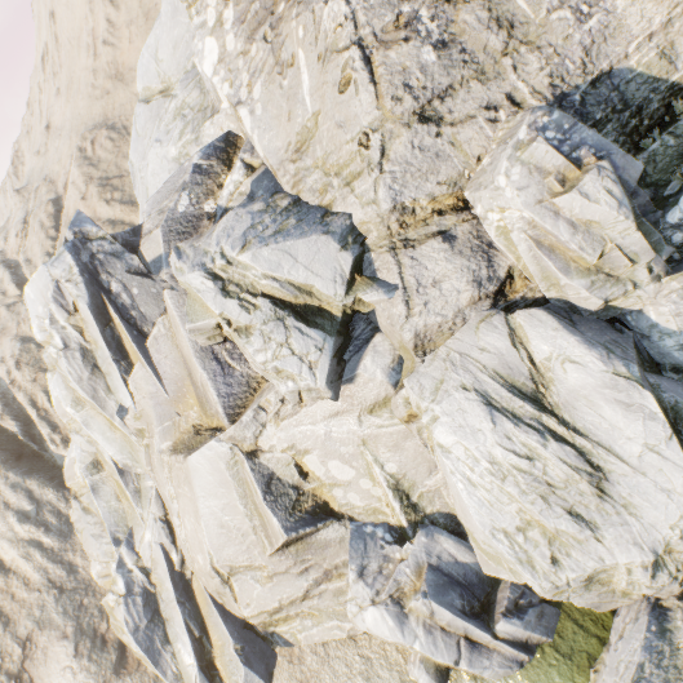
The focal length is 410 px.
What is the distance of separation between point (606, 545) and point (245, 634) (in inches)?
455

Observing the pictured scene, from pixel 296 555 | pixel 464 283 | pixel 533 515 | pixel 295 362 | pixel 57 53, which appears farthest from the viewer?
pixel 57 53

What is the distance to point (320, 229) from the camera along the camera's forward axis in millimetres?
10716

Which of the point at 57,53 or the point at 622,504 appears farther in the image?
the point at 57,53

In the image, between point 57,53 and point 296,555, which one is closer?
point 296,555

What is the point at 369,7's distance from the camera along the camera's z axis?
9.97 metres

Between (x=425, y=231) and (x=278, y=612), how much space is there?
40.9ft

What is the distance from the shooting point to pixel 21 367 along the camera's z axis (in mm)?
23287

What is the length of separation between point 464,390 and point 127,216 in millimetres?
23085

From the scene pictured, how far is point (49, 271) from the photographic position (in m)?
15.2

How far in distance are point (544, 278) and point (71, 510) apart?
21.7 meters

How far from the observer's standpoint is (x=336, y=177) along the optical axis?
35.9 feet

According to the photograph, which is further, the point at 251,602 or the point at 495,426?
the point at 251,602

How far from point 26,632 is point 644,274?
25.3m

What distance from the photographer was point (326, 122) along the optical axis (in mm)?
10876

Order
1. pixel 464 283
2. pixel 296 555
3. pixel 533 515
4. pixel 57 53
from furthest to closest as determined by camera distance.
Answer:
pixel 57 53 > pixel 296 555 > pixel 464 283 > pixel 533 515

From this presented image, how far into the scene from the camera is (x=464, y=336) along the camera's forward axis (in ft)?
33.1

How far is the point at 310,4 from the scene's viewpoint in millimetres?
10683

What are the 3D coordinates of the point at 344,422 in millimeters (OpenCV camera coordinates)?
(60, 2329, 11601)

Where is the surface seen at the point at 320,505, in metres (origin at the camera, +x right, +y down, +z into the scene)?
(-0.63, 4.92, 12.08)

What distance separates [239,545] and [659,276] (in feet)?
43.7

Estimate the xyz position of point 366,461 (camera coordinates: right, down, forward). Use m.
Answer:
(0.68, 3.40, 11.49)

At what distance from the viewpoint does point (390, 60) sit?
996 centimetres
